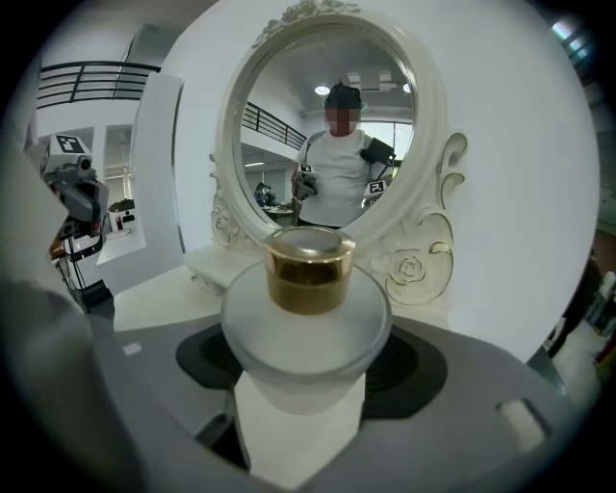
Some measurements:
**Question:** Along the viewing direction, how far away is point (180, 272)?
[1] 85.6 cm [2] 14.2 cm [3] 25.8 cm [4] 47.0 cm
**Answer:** [4] 47.0 cm

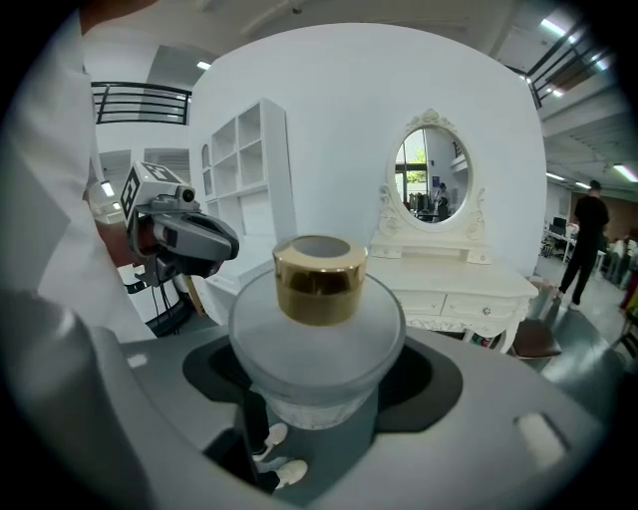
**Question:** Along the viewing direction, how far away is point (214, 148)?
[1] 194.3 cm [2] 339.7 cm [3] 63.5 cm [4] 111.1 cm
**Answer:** [4] 111.1 cm

